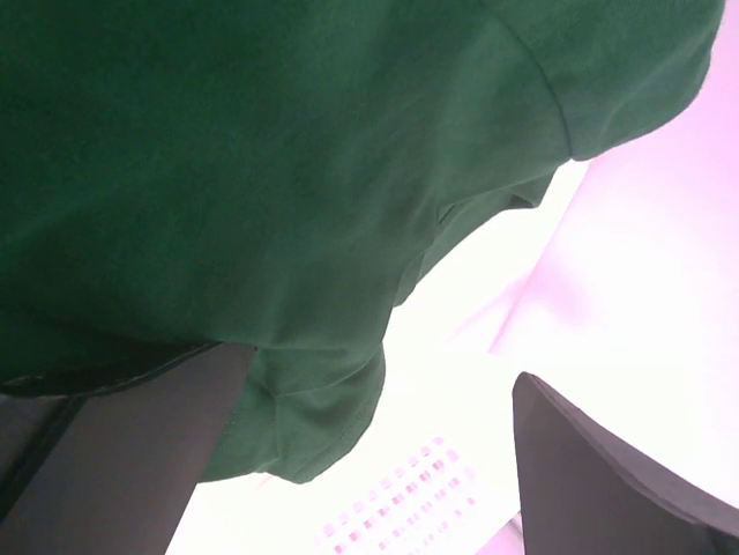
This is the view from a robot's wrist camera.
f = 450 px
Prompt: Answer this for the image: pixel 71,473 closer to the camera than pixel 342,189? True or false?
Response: true

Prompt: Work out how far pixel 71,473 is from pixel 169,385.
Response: 1.1 inches

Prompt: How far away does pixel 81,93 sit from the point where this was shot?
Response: 3.1 inches

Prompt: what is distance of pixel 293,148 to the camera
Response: 4.2 inches

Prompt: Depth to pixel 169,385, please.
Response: 3.7 inches

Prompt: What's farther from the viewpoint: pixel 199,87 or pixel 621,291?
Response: pixel 621,291

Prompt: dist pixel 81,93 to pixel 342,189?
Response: 2.5 inches

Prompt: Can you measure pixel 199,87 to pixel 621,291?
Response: 10.6 inches

